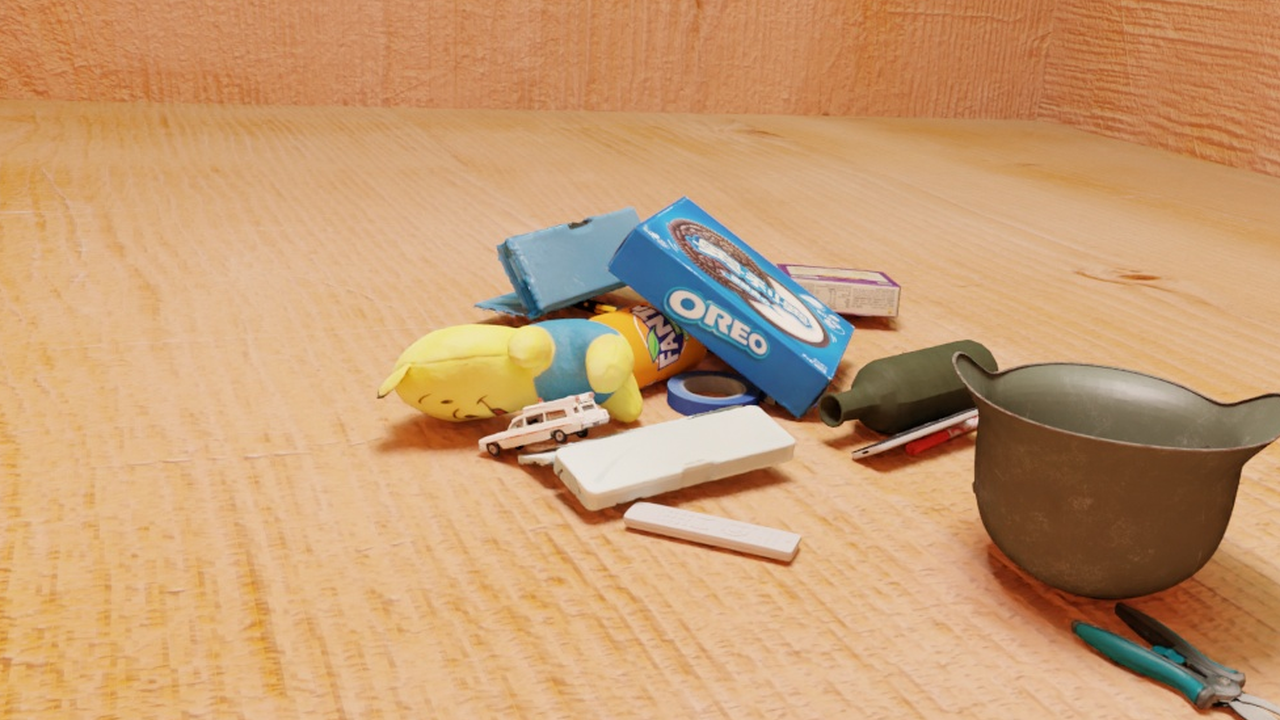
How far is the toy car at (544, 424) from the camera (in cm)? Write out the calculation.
Endpoints: (478, 440), (608, 413)
True size ≈ 10.8 cm
Size in the image = √((608 - 478)² + (440 - 413)²) = 133 px
Focal length ≈ 1200 px
Distance from the camera = focal length × true size / size in the image = 1200 × 10.8 / 133 = 97.4 cm
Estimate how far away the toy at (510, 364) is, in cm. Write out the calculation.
Endpoints: (377, 389), (640, 390)
True size ≈ 22.7 cm
Size in the image = √((640 - 377)² + (390 - 389)²) = 263 px
Distance from the camera = focal length × true size / size in the image = 1200 × 22.7 / 263 = 103.6 cm
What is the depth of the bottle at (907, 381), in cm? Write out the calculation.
Endpoints: (820, 419), (995, 360)
True size ≈ 17.4 cm
Size in the image = √((995 - 820)² + (419 - 360)²) = 185 px
Distance from the camera = focal length × true size / size in the image = 1200 × 17.4 / 185 = 112.9 cm
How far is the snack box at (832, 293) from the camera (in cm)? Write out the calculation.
Endpoints: (791, 278), (900, 286)
True size ≈ 13.5 cm
Size in the image = √((900 - 791)² + (286 - 278)²) = 109 px
Distance from the camera = focal length × true size / size in the image = 1200 × 13.5 / 109 = 148.6 cm
